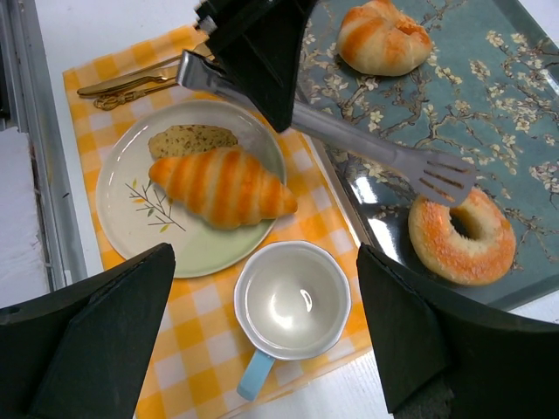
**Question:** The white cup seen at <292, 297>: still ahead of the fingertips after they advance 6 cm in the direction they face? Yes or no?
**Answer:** No

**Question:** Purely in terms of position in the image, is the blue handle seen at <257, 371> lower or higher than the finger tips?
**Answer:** Lower

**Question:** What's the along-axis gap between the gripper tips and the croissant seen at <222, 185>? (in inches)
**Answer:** Roughly 5.5 in

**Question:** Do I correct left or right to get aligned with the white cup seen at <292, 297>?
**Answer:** Right

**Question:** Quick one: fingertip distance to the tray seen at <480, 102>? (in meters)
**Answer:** Roughly 0.381 m

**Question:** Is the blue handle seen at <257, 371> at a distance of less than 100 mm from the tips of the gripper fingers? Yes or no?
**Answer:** No

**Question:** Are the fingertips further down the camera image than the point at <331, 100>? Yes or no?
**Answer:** Yes

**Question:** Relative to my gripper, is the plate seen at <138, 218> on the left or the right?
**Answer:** Left

